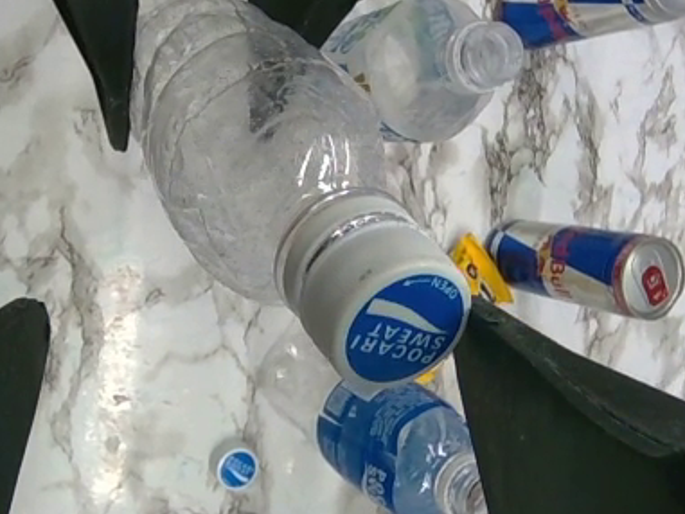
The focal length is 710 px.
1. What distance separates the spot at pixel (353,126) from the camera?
15.9 centimeters
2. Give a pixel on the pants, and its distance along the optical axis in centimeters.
I don't see the pants anywhere in the frame.
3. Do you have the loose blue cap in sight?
Yes
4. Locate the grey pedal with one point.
I can't find the grey pedal in this picture.
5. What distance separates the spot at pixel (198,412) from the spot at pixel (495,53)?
29.7 centimeters
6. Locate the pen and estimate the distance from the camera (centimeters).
This image doesn't seem to have a pen in it.
